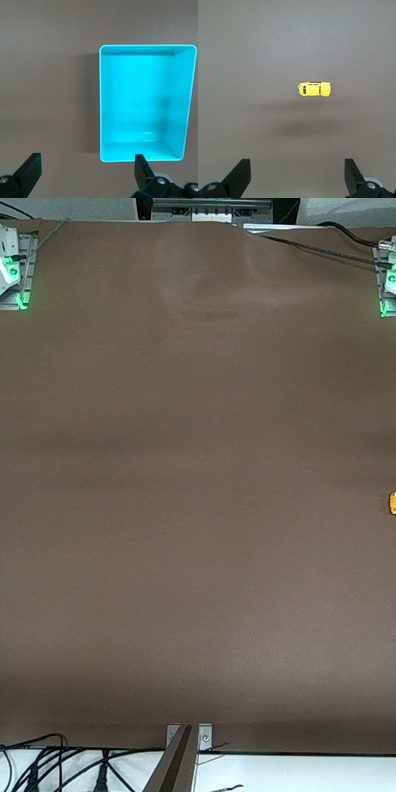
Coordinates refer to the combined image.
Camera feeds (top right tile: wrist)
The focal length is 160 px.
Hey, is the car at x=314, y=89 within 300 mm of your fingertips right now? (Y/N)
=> N.
